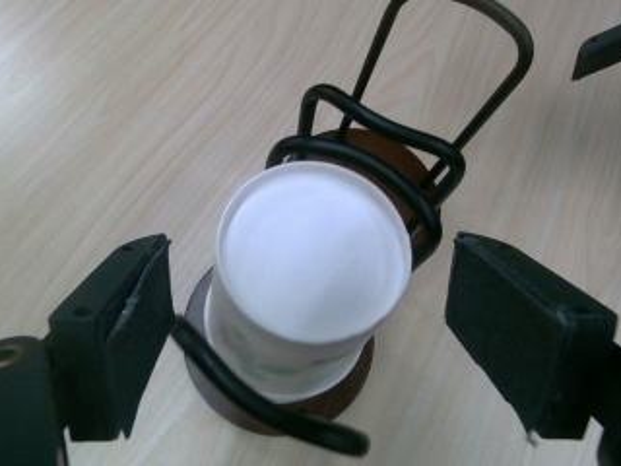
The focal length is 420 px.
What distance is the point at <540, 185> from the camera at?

About 31.6cm

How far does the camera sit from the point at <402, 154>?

About 29.4cm

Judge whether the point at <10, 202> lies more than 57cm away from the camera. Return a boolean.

False

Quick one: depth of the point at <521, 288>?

About 7.9cm

